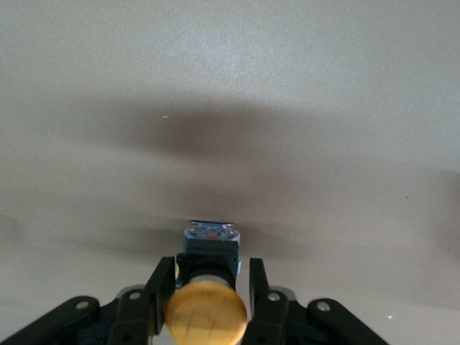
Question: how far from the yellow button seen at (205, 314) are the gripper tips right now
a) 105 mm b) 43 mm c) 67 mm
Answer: b) 43 mm

